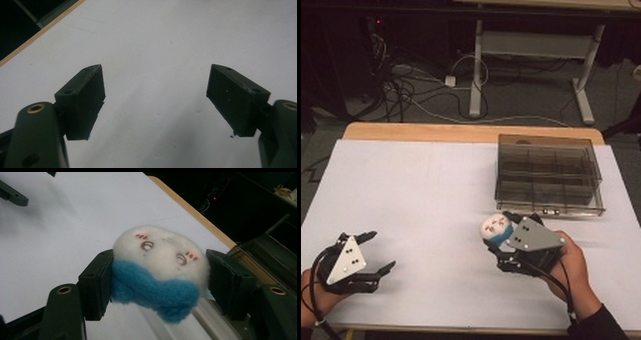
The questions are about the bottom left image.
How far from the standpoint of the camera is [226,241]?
1.490 ft

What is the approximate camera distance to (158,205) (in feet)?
1.430

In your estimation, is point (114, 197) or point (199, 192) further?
point (199, 192)

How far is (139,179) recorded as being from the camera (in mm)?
509

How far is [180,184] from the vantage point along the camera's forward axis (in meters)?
1.391

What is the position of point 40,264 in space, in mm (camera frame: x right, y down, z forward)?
(-145, 12, 203)

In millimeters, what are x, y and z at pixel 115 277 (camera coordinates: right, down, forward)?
(-17, 11, 77)

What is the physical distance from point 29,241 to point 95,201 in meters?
0.168

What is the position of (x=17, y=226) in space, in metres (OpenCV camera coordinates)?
(-0.200, -0.045, 0.232)

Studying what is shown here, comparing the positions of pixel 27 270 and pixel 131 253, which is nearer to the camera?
pixel 131 253

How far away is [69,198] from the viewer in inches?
12.54

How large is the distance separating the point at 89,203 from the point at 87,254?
148mm

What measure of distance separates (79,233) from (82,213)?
0.197ft

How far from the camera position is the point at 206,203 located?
182.4cm

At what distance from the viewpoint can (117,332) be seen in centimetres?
18.1

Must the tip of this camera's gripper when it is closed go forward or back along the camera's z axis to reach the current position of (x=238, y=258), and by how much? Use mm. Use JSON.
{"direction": "forward", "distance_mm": 91}

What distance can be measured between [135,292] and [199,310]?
0.202m

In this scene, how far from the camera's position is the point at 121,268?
0.244ft

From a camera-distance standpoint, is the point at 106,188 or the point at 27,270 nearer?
the point at 27,270

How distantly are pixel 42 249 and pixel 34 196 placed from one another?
0.141 metres

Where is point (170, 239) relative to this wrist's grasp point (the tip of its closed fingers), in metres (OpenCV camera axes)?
(0.003, -0.015, -0.032)

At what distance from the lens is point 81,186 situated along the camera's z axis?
1.201 ft

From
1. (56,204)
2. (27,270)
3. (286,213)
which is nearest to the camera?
(27,270)

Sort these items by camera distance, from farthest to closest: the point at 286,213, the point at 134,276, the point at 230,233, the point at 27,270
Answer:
the point at 230,233 → the point at 286,213 → the point at 27,270 → the point at 134,276

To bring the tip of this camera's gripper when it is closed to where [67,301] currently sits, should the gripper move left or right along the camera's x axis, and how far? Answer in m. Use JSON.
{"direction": "left", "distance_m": 0.039}

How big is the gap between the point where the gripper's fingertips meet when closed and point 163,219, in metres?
0.296

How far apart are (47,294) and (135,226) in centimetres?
20.8
